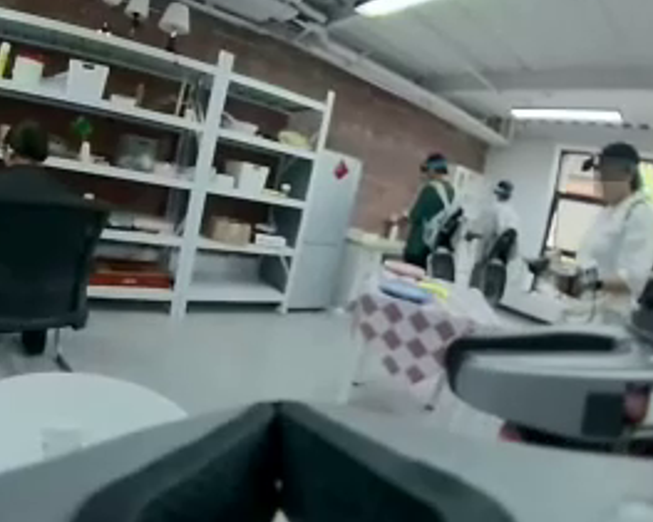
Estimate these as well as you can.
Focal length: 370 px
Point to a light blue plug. no light blue plug in this image
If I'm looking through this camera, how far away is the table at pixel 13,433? about 0.47 meters
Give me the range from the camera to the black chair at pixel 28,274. about 1.14 meters
